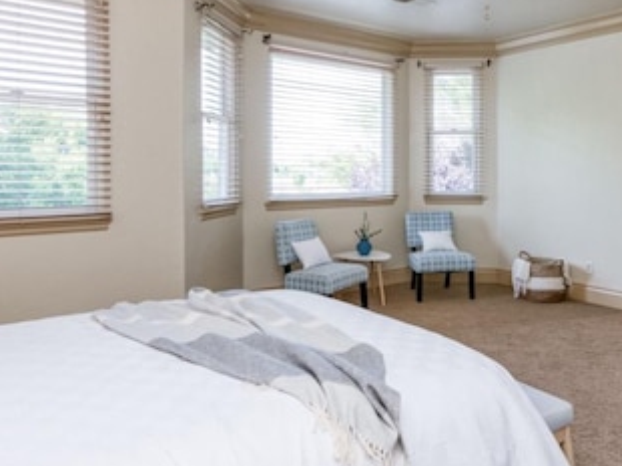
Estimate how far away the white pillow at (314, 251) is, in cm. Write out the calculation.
Edges: (296, 256), (327, 248)
Physical span: about 28.0 cm
Span in pixels = sqrt((327 - 296)^2 + (256 - 248)^2) = 32 px
Focal length: about 590 px
Depth = focal length * physical span / span in pixels = 590 * 28.0 / 32 = 516.2 cm
